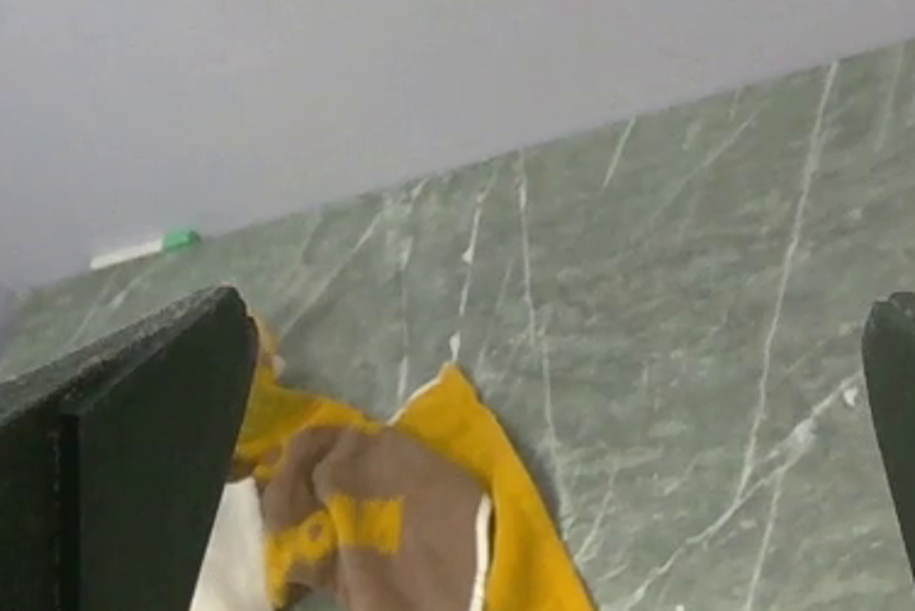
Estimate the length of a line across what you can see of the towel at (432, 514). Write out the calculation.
True size ≈ 17.0 cm
Edge pixels: (271, 595), (524, 469)
Size in the image = √((524 - 271)² + (595 - 469)²) = 283 px
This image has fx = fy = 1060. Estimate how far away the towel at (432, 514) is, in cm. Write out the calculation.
Depth = focal length · true size / size in the image = 1060 · 17.0 / 283 = 63.7 cm
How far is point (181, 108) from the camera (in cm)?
81.3
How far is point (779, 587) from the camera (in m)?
0.514
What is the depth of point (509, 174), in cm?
79.1
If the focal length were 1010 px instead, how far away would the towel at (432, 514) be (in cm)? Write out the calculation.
Depth = focal length · true size / size in the image = 1010 · 17.0 / 283 = 60.7 cm
